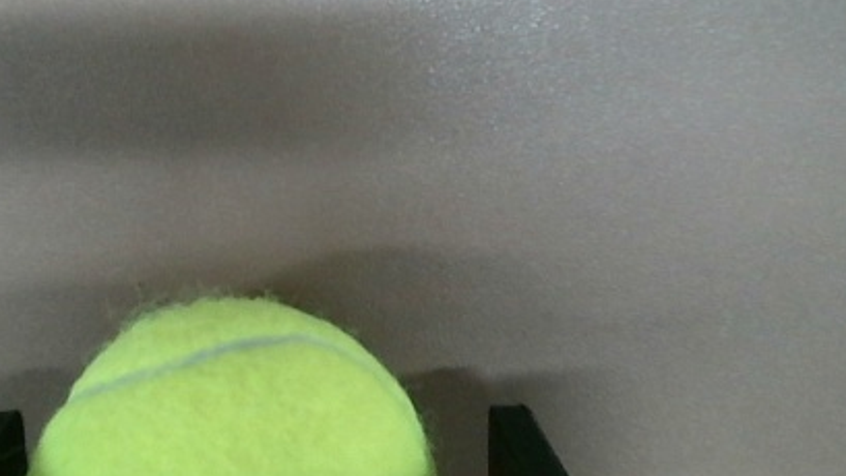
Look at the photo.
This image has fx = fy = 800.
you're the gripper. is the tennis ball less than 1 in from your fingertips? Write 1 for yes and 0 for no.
0
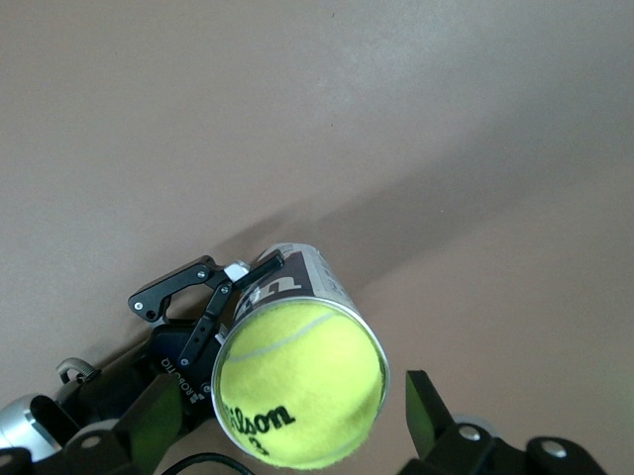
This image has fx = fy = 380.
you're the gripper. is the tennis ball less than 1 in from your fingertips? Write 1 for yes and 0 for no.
1
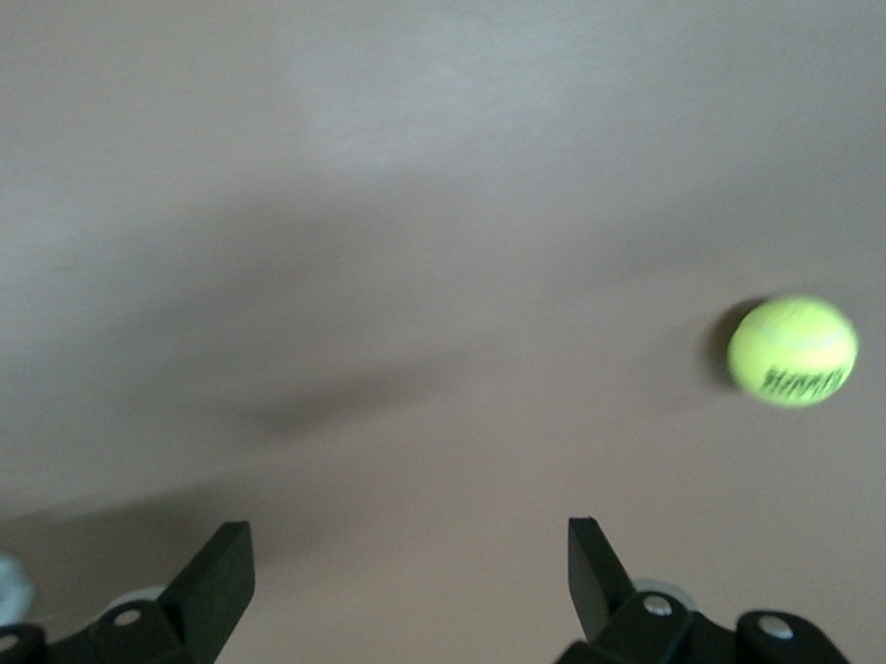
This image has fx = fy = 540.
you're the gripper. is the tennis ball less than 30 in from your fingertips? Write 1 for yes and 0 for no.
1
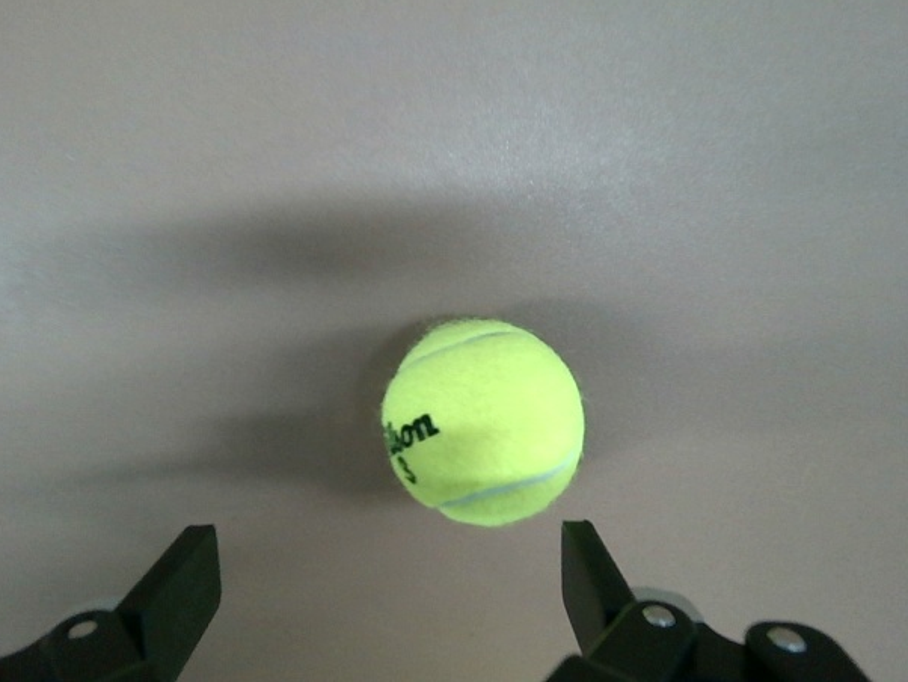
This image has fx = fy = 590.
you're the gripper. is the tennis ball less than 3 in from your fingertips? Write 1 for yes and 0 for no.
1
